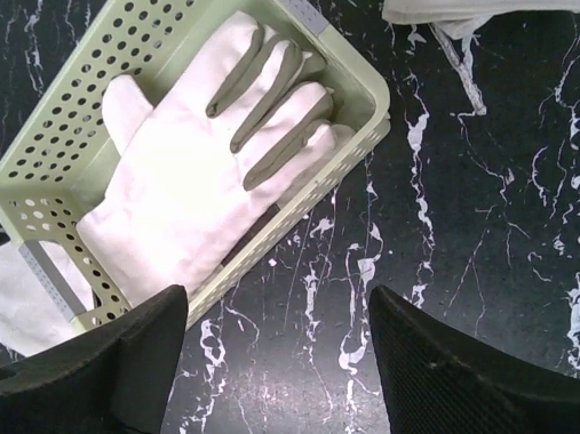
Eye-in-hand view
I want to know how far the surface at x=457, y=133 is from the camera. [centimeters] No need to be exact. That's 33 cm.
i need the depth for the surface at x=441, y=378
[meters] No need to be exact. 0.08 m.
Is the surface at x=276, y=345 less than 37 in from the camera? Yes.
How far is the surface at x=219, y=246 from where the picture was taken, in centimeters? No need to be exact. Maybe 36 cm.
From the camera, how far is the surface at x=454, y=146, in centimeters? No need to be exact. I'd estimate 33 cm.
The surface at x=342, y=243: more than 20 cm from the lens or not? Yes.
